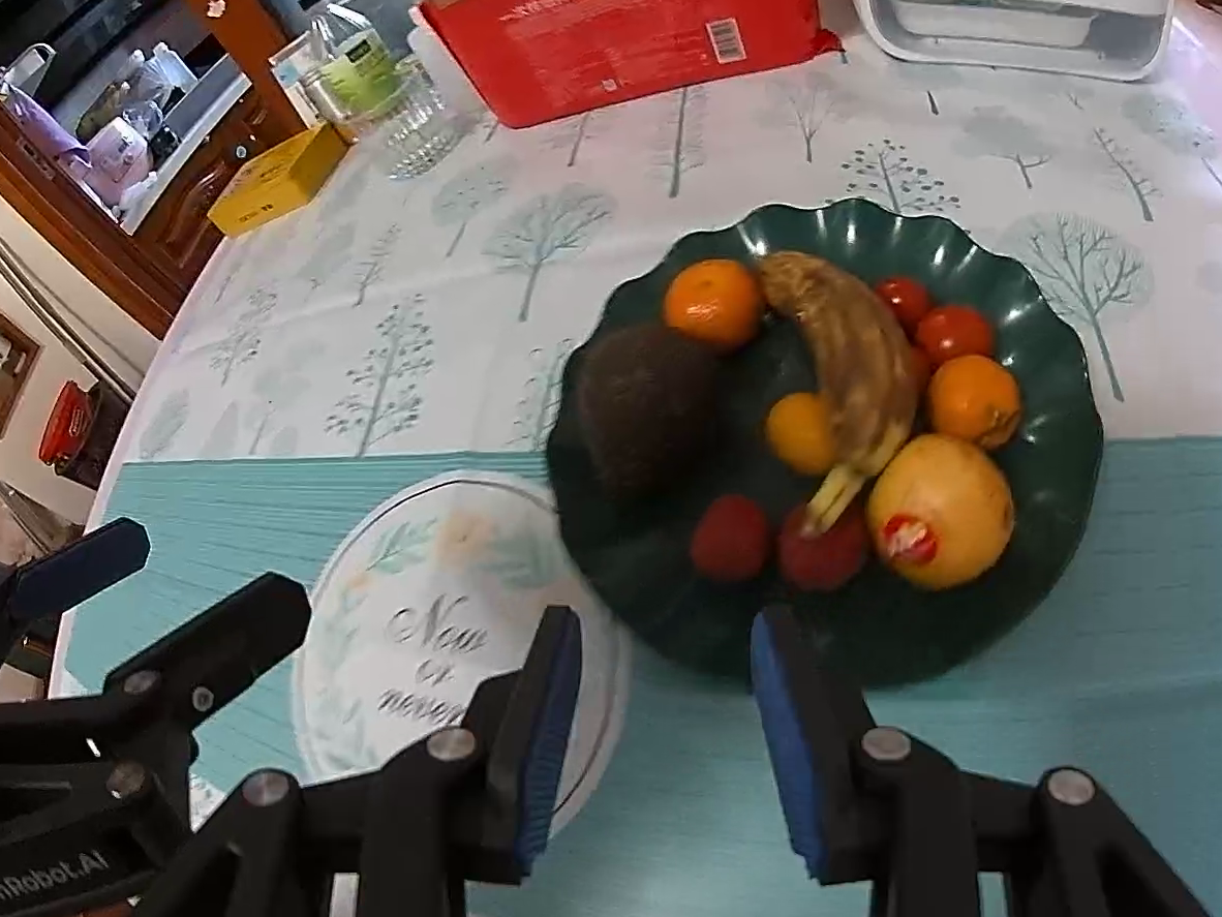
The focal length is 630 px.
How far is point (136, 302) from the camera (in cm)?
102.1
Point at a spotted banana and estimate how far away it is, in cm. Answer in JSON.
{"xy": [855, 367], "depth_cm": 21.2}
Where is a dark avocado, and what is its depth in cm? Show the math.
Pixel: (648, 409)
Edges: (641, 497), (649, 324)
Size in pixels = √((649 − 641)² + (497 − 324)²) = 173 px
Real size ≈ 7.1 cm
Distance from the camera = focal length × real size ÷ size in pixels = 630 × 7.1 ÷ 173 = 25.9 cm
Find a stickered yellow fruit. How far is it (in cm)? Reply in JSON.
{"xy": [942, 508], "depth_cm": 19.0}
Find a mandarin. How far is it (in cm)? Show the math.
Pixel: (712, 303)
Edges: (669, 285), (761, 315)
Size in pixels = √((761 − 669)² + (315 − 285)²) = 97 px
Real size ≈ 4.5 cm
Distance from the camera = focal length × real size ÷ size in pixels = 630 × 4.5 ÷ 97 = 29.2 cm
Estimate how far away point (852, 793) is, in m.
0.072
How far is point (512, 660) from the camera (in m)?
0.269
